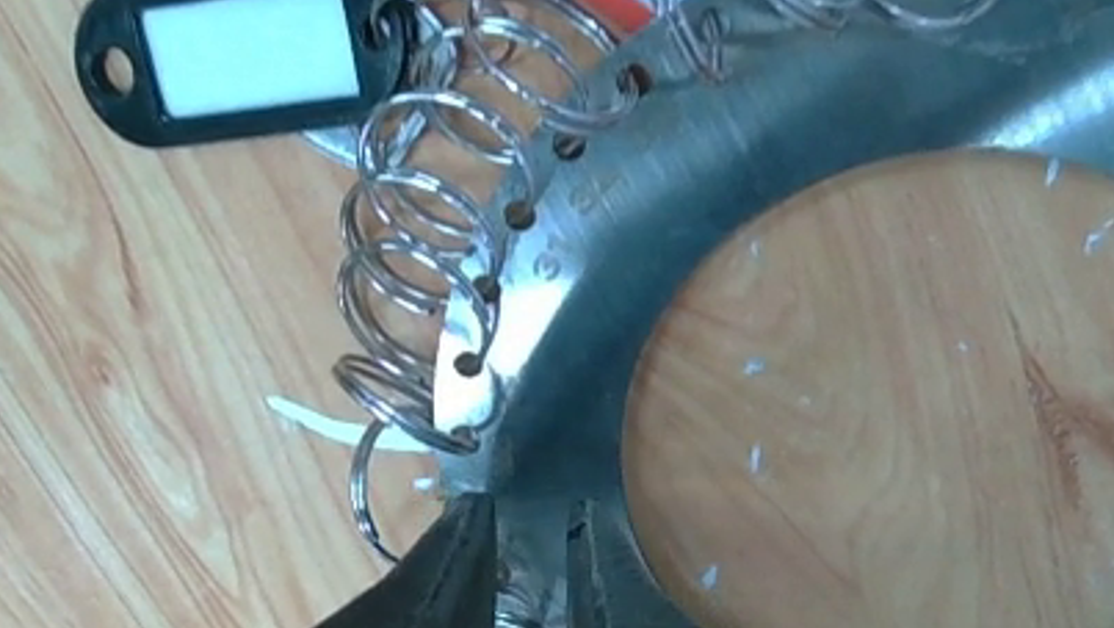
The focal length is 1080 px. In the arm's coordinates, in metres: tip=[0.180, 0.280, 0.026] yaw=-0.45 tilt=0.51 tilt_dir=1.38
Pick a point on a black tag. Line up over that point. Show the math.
Black tag: at (239, 45)
Where the gripper would land: (540, 491)
Offset right in the image ≈ -0.040 m
Offset up in the image ≈ 0.062 m
Image right, in the arm's axes = (cos(yaw), sin(yaw)) = (cos(-0.45), sin(-0.45)) = (0.900, -0.435)
Image up, in the arm's axes = (-sin(yaw), cos(yaw)) = (0.435, 0.900)
Move = offset right × image right + offset up × image up = -0.040 × (0.900, -0.435) + 0.062 × (0.435, 0.900) = (-0.009, 0.073) m
New position = tip + move = (0.180, 0.280) + (-0.009, 0.073) = (0.171, 0.353) m
Length of the move = √((-0.009)² + 0.073²) = 0.074 m
Lined up to begin with (within 0.02 m)? 0.074 ≥ 0.02, so no
